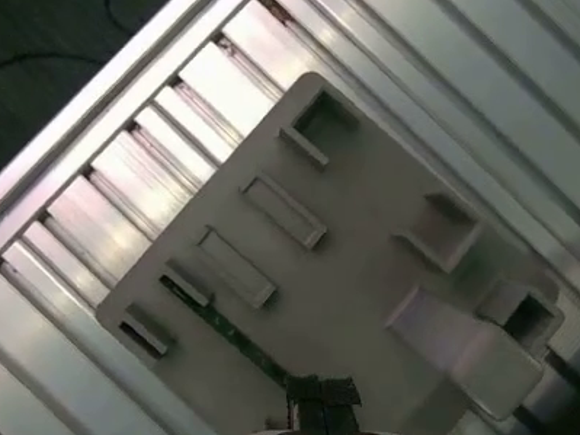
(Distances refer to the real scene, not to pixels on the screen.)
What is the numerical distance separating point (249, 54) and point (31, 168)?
15.6 centimetres

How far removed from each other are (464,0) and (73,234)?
295 millimetres

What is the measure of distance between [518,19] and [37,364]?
0.381 m

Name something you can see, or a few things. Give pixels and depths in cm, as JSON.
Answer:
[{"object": "grey tray", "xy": [390, 232], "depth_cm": 36.4}]

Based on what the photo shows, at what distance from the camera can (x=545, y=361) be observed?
37.8 cm

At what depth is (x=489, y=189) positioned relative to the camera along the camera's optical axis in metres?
0.374

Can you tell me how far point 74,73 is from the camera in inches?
45.89

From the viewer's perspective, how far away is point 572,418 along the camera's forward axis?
365 millimetres

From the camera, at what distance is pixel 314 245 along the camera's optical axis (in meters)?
0.361

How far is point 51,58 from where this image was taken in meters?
1.164

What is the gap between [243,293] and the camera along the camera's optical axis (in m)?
0.350

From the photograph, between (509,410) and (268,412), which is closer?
(509,410)

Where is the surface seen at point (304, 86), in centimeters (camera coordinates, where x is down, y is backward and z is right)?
(-8.3, -36.2, 0.9)

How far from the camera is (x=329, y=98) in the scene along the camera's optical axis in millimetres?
331

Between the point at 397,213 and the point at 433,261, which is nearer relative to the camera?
the point at 433,261

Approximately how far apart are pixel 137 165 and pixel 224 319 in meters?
0.111

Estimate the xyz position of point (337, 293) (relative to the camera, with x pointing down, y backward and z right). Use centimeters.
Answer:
(4.7, -36.3, 3.0)

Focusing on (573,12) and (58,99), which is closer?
(573,12)
